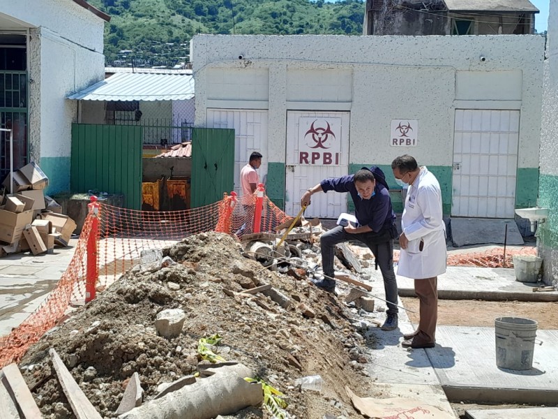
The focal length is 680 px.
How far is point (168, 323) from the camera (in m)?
4.96
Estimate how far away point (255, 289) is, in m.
6.83
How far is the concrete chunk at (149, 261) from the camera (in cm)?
784.0
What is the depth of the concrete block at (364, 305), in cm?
831.2
